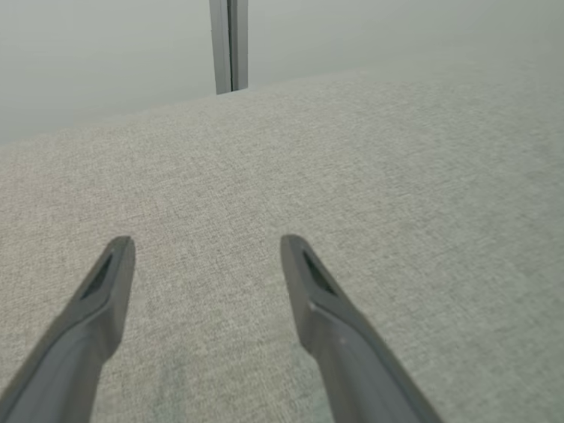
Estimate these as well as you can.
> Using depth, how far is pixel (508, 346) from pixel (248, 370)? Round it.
10 cm
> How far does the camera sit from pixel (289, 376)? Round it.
13 cm
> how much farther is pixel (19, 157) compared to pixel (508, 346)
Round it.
11 cm
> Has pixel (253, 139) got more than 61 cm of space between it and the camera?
No
